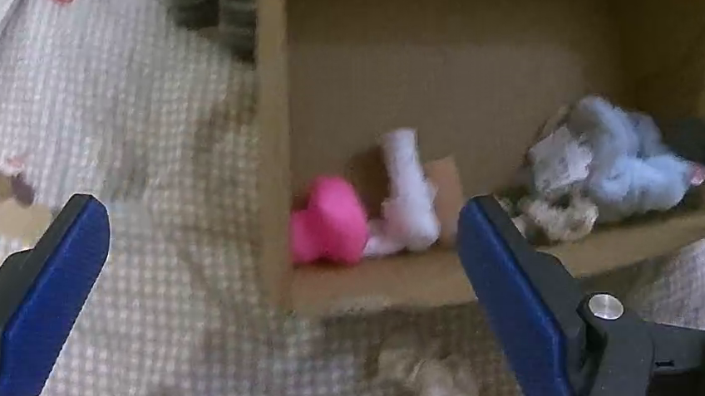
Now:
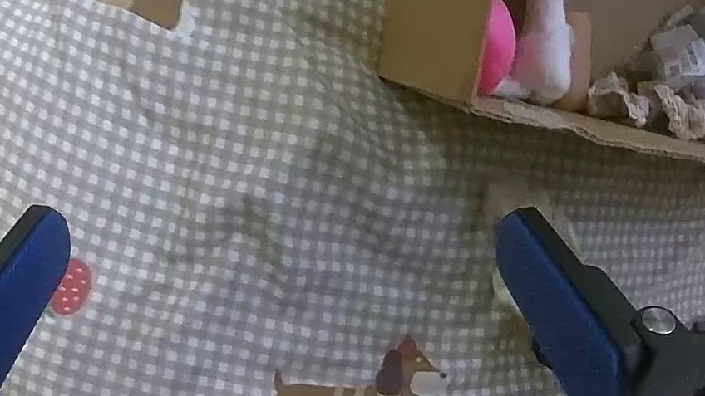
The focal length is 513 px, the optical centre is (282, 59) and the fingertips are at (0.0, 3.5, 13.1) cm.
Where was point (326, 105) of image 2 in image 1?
[208, 307]
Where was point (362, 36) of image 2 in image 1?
[241, 233]
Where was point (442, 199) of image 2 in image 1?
[329, 360]
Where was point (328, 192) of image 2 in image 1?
[227, 371]
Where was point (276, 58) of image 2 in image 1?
[165, 273]
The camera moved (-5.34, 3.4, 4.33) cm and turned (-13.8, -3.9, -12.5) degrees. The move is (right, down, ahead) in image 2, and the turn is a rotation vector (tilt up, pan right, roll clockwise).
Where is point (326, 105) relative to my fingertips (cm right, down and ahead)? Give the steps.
In image 1: (208, 307)
Lens distortion: too large to triangulate
Estimated depth ≈ 19.5 cm
Right of the camera = (x − centre x) × depth / focal length = (326 − 282) × 19.5 / 513 = 1.7 cm
Down from the camera = (y − centre y) × depth / focal length = (105 − 59) × 19.5 / 513 = 1.7 cm
Offset = (right, down, depth) − fingertips = (1.7, 1.7, 19.5) − (0.0, 3.5, 13.1) = (1.7, -1.8, 6.4) cm
Between the fingers? no
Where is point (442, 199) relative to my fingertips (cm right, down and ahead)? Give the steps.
In image 1: (329, 360)
Lens distortion: too large to triangulate
Estimated depth ≈ 19.6 cm
Right of the camera ≈ 6.5 cm
Down from the camera ≈ 5.7 cm
Offset = (right, down, depth) − fingertips = (6.5, 5.7, 19.6) − (0.0, 3.5, 13.1) = (6.5, 2.2, 6.5) cm
Between the fingers? no
